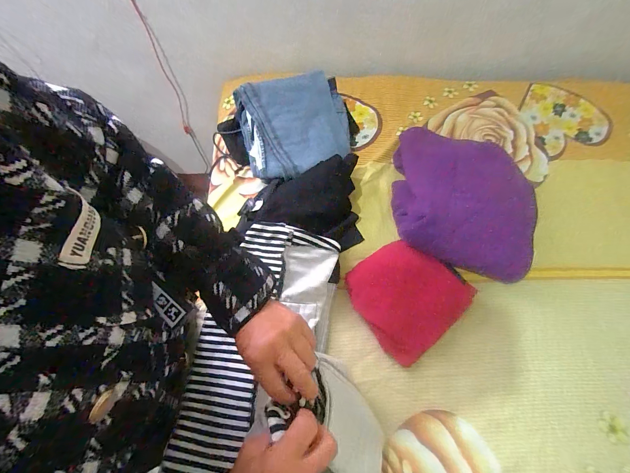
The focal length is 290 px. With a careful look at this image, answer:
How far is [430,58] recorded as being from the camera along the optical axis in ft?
2.612

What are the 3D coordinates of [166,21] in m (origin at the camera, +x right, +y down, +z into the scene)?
(-0.385, -0.555, 0.741)

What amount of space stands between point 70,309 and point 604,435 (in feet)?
2.385

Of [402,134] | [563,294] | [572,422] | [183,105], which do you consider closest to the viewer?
[572,422]

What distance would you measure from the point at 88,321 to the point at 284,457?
18.5cm

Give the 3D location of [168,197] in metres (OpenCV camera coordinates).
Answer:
(-0.145, -0.038, 0.283)

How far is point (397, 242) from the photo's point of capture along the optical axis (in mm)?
569

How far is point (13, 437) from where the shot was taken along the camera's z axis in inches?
5.35

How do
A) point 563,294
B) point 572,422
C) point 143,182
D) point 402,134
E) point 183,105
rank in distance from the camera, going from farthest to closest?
point 183,105, point 402,134, point 563,294, point 572,422, point 143,182

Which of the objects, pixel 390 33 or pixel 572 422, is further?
pixel 390 33

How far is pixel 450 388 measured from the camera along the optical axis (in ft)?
1.618

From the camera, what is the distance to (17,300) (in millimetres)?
155

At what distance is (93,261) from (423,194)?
1.796 feet

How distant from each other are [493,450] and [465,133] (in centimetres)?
67.9

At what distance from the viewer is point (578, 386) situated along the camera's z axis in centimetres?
49.2

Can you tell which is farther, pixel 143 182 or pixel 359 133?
pixel 359 133

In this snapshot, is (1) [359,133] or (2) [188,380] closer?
(2) [188,380]

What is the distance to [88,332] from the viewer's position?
7.12 inches

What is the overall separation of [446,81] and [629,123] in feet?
1.552

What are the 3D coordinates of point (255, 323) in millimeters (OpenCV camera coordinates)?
(-59, 86, 282)

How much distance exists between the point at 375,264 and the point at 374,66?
0.593 metres

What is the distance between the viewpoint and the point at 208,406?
457mm

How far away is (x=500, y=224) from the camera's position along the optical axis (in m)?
0.517
